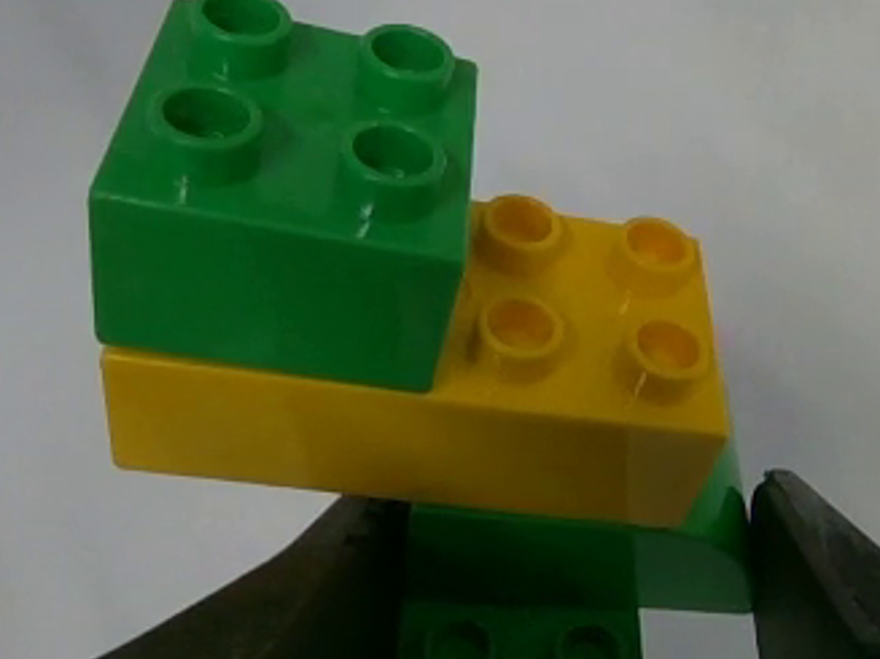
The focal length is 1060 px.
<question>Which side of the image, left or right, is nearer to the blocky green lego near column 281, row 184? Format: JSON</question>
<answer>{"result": "left"}</answer>
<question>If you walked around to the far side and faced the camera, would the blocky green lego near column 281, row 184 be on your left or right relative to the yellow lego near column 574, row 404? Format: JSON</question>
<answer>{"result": "right"}</answer>
